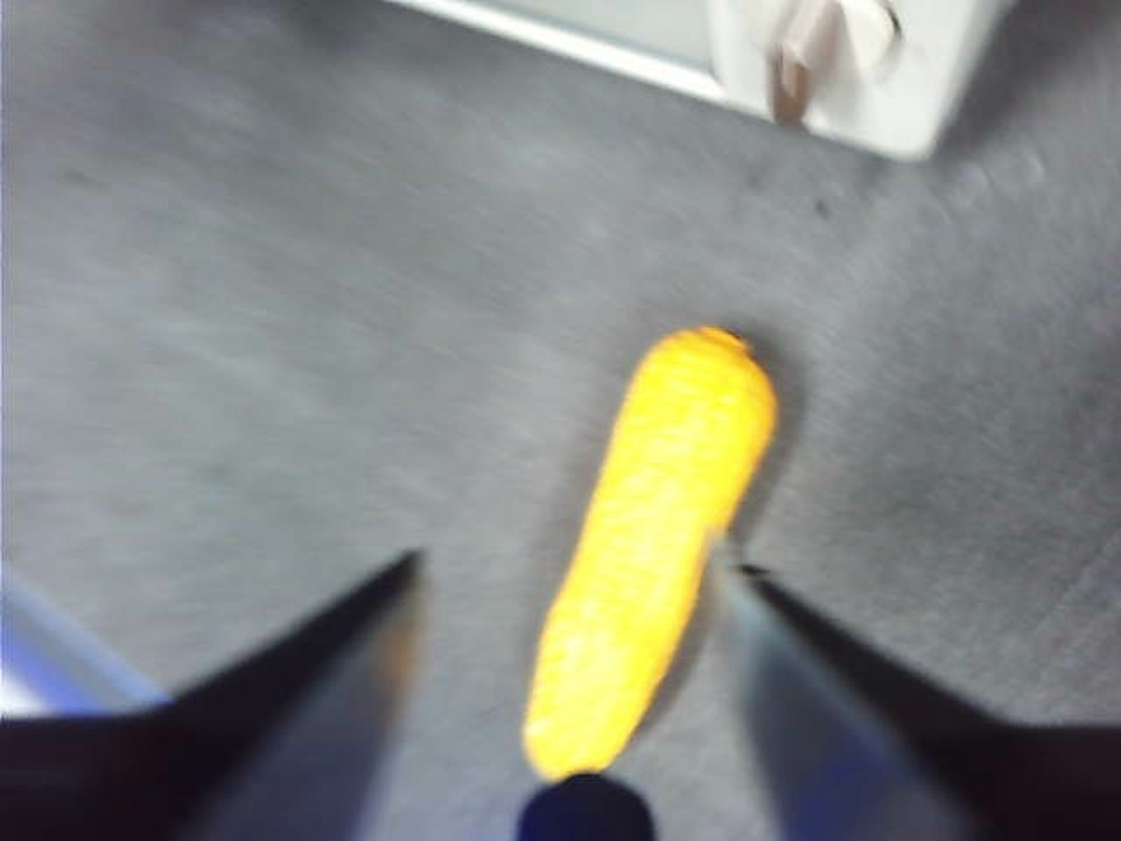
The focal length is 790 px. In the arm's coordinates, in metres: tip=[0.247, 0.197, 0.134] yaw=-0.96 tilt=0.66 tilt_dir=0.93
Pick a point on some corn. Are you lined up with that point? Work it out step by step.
Corn: at (652, 545)
Where the gripper would land, going straight down: (647, 589)
Error right in the picture ≈ 0.002 m
Error up in the picture ≈ 0.012 m
Picture right, in the arm's axes = (cos(yaw), sin(yaw)) = (cos(-0.96), sin(-0.96)) = (0.574, -0.819)
Picture up, in the arm's axes = (-sin(yaw), cos(yaw)) = (0.819, 0.574)
Move = error right × picture right + error up × picture up = 0.002 × (0.574, -0.819) + 0.012 × (0.819, 0.574) = (0.011, 0.005) m
Target = tip + move = (0.247, 0.197) + (0.011, 0.005) = (0.258, 0.202) m
Distance to move = √(0.011² + 0.005²) = 0.012 m
Lined up (within 0.02 m)? 0.012 < 0.02, so yes
